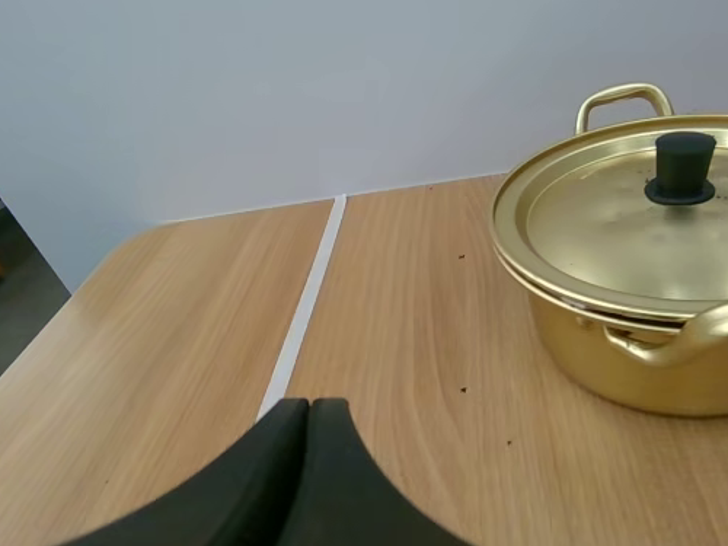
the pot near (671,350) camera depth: 19.4 cm
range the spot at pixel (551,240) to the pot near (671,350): 7.6 cm
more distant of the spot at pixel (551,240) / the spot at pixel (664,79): the spot at pixel (664,79)
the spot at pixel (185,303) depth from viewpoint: 41.9 cm
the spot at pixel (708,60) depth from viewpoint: 40.2 cm
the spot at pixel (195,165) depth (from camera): 50.7 cm
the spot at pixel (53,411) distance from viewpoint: 35.1 cm
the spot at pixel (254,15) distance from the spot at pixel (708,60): 33.2 cm
